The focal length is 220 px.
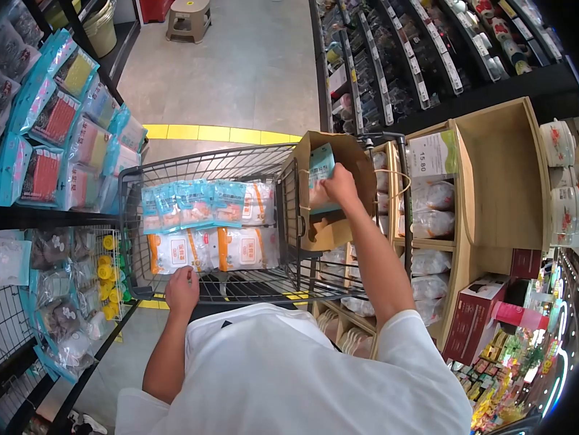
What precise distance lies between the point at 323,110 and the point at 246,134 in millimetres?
580

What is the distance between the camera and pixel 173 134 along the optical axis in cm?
113.4

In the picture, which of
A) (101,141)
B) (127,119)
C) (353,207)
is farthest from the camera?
(127,119)

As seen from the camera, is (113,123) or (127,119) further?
(127,119)

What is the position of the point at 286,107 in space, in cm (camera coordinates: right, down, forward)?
(-1.0, -75.6, 141.1)

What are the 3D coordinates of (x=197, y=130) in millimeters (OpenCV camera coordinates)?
(-547, -533, 1197)

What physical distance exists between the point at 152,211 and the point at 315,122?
1232 millimetres

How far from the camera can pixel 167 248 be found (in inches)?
26.47

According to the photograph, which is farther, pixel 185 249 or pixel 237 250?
pixel 237 250

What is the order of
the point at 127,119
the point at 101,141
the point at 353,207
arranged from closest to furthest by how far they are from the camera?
the point at 353,207 < the point at 101,141 < the point at 127,119

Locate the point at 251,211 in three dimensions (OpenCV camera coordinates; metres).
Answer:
(-0.143, -0.021, 0.843)

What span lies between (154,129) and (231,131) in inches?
19.29

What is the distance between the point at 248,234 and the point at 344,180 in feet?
1.555

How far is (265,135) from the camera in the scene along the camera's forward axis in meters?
1.346

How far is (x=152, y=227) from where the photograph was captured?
658mm

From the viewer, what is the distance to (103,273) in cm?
65.7

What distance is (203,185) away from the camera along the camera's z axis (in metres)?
0.740

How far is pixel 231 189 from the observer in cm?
78.9

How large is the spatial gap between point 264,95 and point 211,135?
0.479m

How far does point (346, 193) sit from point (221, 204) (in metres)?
0.480

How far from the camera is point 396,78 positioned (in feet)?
2.747

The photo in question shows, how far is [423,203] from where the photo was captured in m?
0.684
